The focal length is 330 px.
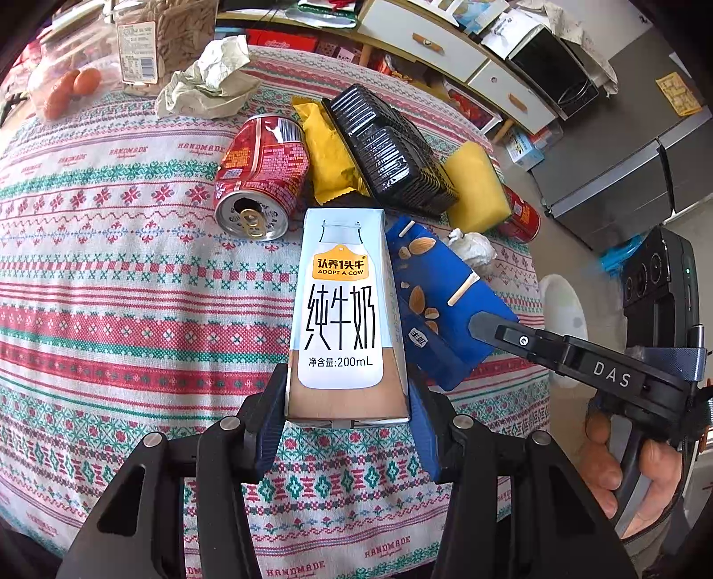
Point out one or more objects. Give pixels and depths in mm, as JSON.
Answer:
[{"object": "yellow sponge", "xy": [477, 182], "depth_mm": 225}, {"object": "dented red can", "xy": [263, 169], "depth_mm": 150}, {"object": "black plastic tray", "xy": [392, 151], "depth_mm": 164}, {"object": "patterned tablecloth", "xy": [111, 267], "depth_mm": 134}, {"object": "yellow wrapper", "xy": [327, 156], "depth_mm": 174}]

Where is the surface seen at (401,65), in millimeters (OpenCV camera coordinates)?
(200, -903, 762)

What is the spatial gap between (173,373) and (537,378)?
0.36 meters

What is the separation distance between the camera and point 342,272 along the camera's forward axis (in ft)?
0.39

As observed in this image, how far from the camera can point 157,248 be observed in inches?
5.94

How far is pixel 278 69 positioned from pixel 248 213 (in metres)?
0.24

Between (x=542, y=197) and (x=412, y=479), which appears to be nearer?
(x=412, y=479)

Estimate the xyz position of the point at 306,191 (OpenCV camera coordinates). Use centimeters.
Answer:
(-3.3, -8.5, 20.3)

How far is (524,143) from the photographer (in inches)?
42.26

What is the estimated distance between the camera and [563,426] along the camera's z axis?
80.4 cm

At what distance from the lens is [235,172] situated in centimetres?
14.8

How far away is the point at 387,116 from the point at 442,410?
7.69 inches

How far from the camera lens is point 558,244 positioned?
1.11 meters

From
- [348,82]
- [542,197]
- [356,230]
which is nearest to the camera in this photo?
[356,230]

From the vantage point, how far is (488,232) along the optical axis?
0.29m

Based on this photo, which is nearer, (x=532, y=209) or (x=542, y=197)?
(x=532, y=209)

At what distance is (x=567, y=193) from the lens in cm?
99.4

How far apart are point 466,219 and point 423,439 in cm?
21.9
